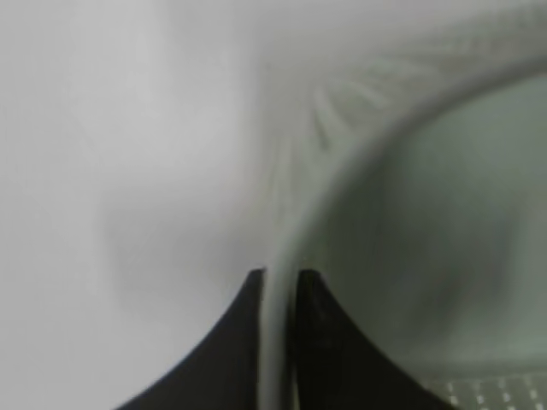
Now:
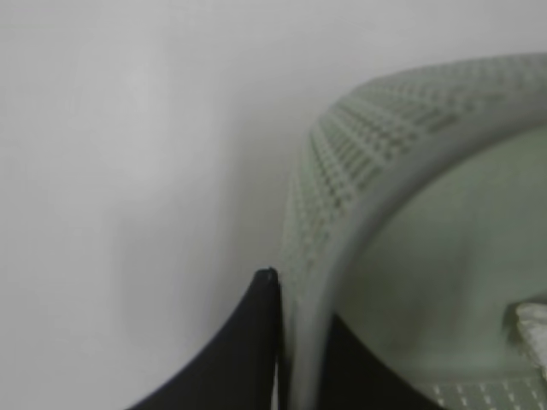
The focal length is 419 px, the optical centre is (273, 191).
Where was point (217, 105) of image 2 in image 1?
[205, 142]
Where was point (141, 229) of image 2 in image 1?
[128, 282]
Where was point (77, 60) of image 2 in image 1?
[24, 100]
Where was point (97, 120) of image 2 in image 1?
[60, 169]
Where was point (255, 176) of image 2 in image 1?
[257, 219]
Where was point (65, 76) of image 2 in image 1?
[13, 121]
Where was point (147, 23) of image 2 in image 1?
[106, 47]
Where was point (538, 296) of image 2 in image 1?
out of view
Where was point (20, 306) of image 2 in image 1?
[8, 360]
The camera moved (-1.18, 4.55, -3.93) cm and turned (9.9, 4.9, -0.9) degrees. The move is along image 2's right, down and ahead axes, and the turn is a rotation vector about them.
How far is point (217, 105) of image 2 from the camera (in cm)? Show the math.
In image 1: (205, 142)
Lens distortion: small
Without the rotation = (205, 142) rotated by (-9.9, -4.9, 0.9) degrees = (168, 213)
Parallax in y = 213 - 105 = 108 px
Pixels from centre = 213 - 191 = 22 px
Depth = (focal length · move down - pixels from centre · move ahead) / parallax = (419 · 4.55 - 22 · (-3.93)) / 108 = (1906.45 - (-86.46)) / 108 = 1992.91 / 108 = 18.5 cm
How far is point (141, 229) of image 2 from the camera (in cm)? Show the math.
In image 1: (128, 282)
Lens distortion: small
Without the rotation = (128, 282) rotated by (-9.9, -4.9, 0.9) degrees = (75, 364)
Parallax in y = 364 - 229 = 135 px
Pixels from centre = 364 - 191 = 173 px
Depth = (focal length · move down - pixels from centre · move ahead) / parallax = (419 · 4.55 - 173 · (-3.93)) / 135 = (1906.45 - (-679.89)) / 135 = 2586.34 / 135 = 19.2 cm
